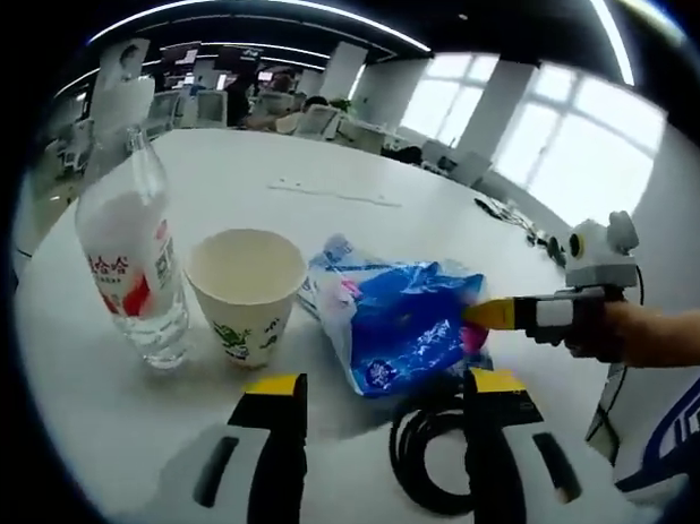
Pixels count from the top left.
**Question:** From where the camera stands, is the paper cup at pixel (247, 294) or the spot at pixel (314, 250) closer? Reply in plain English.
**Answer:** The paper cup at pixel (247, 294) is the nearer one.

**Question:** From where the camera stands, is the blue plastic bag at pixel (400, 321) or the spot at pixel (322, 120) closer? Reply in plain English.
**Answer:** The blue plastic bag at pixel (400, 321) is the nearer one.

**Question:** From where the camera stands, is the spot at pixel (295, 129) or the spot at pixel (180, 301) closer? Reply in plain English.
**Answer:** The spot at pixel (180, 301) is the nearer one.

